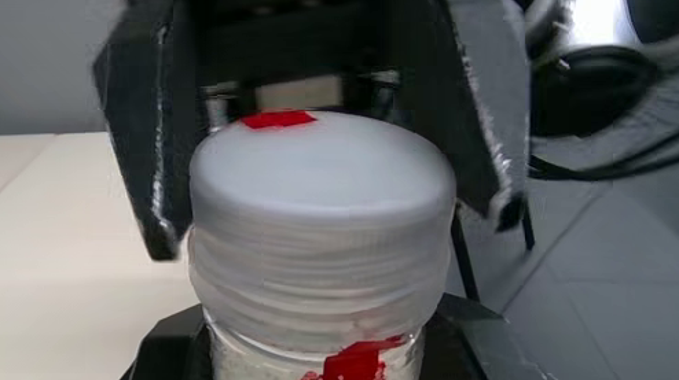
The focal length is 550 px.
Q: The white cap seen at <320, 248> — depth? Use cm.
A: approximately 6.0 centimeters
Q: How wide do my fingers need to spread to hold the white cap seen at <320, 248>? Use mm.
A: approximately 33 millimeters
